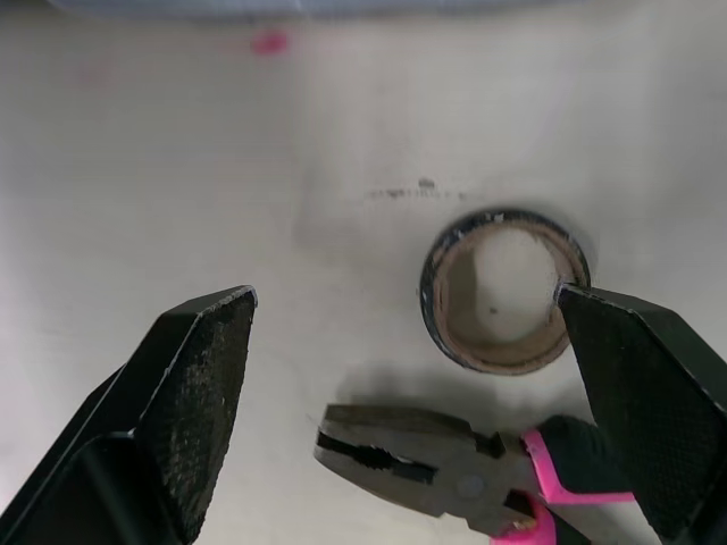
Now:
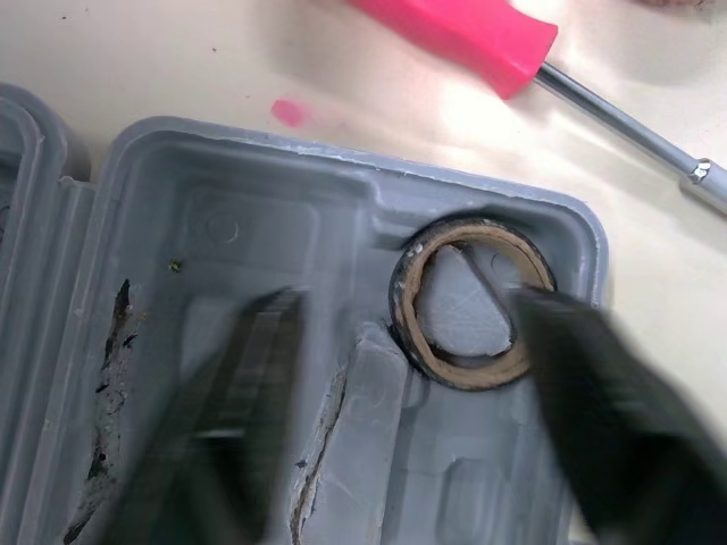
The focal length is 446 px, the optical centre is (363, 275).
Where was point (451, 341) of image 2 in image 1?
moved
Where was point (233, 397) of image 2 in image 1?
on the gripper
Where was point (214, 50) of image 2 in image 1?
out of view
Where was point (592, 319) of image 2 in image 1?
on the gripper
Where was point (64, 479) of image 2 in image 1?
out of view
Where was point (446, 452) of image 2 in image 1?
out of view
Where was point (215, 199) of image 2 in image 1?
out of view
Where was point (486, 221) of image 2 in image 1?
moved
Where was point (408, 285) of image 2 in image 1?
moved
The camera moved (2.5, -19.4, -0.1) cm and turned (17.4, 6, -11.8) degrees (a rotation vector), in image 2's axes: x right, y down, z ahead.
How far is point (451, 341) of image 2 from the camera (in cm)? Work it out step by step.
Match in image 1: it moved, so can't triangulate
Depth by eye ≈ 10.6 cm
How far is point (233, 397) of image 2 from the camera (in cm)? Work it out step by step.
Match in image 1: it moves with the camera, so can't triangulate
Depth by eye ≈ 6.9 cm
